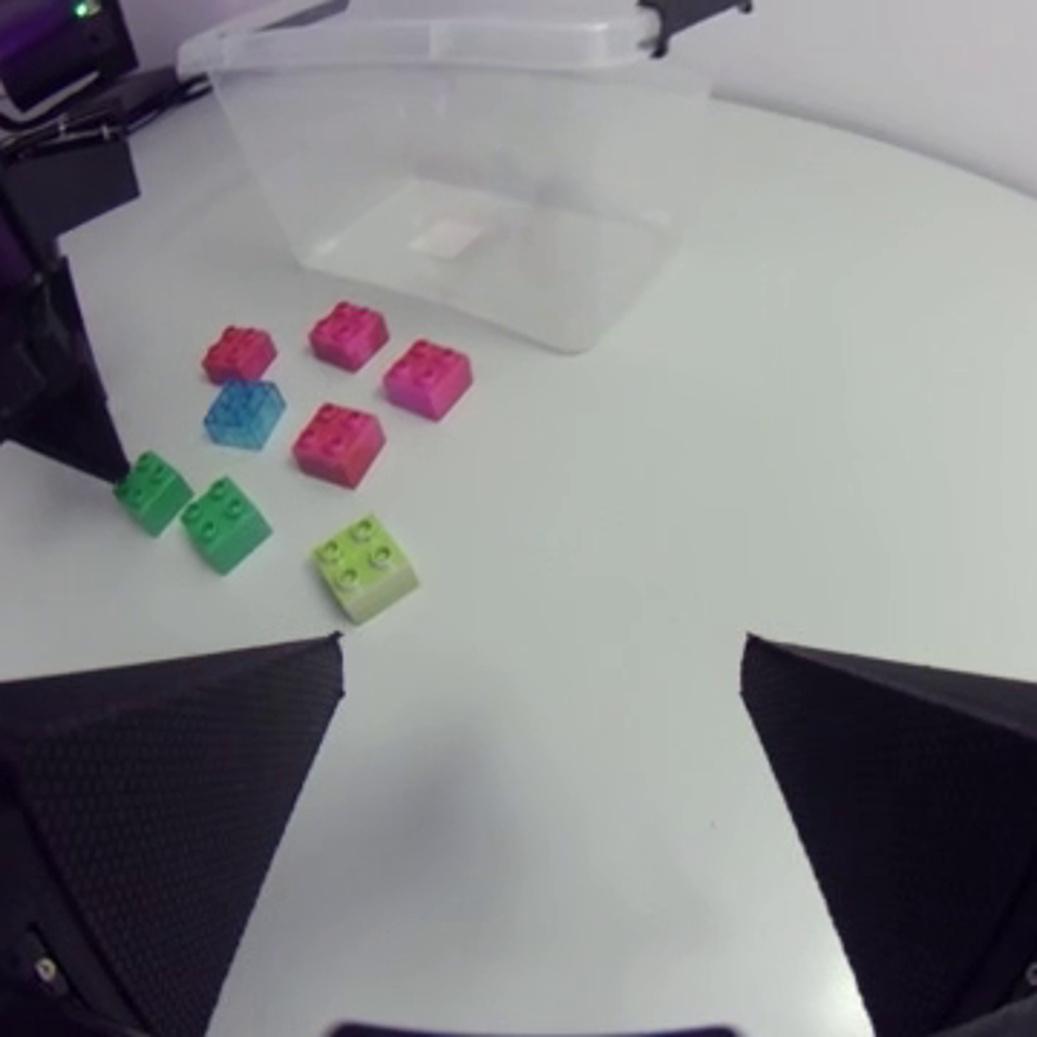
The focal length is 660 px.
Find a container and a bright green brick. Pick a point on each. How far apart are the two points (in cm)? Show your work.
Container: pixel (470, 131), depth ~ 24.8 cm
Bright green brick: pixel (367, 574), depth ~ 24.6 cm
Gap in the image plane ~ 18.9 cm
Depth gap = 24.8 - 24.6 = 0.2 cm
Distance = sqrt(gap in the image plane**2 + depth gap**2) = sqrt(18.9**2 + 0.2**2) = 18.9 cm
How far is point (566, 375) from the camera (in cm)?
33.2
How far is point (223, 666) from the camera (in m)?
0.072
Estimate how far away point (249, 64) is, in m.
0.250
